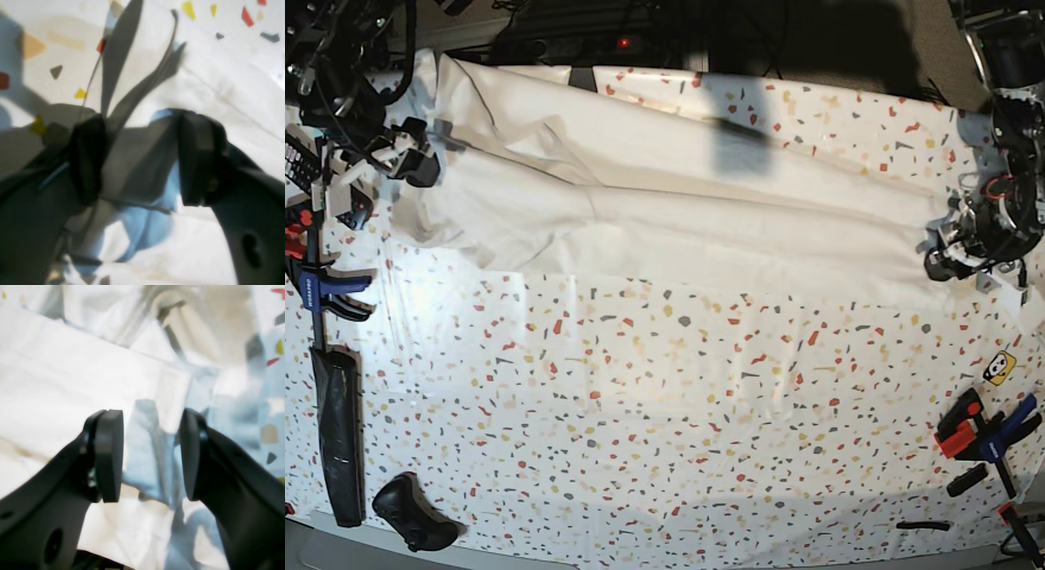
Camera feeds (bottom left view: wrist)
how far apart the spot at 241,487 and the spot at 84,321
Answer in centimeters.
About 19.3 cm apart.
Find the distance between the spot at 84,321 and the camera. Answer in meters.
Looks like 0.198 m.
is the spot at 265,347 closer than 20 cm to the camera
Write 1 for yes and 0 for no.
1
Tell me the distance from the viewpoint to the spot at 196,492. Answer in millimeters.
Depth: 91 mm.
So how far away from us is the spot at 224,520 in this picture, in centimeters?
7.8 cm, roughly.
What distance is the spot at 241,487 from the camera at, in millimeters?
65 mm.
